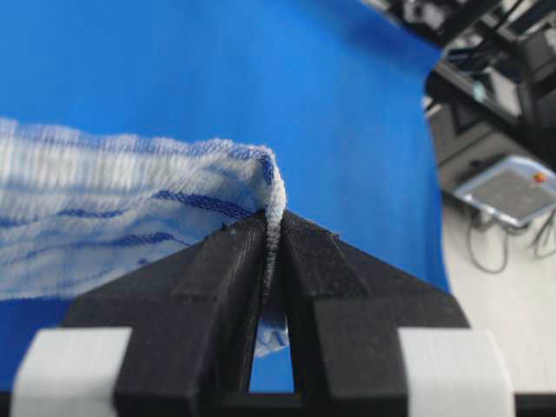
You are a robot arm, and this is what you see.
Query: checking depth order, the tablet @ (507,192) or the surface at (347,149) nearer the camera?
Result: the surface at (347,149)
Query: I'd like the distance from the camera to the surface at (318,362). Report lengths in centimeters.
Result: 8.5 cm
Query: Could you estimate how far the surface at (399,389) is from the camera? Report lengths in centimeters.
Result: 7.2 cm
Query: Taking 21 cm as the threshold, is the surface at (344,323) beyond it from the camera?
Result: no
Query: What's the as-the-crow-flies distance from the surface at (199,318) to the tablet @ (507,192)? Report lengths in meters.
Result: 1.278 m
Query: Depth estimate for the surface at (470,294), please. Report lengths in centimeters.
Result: 136.5 cm
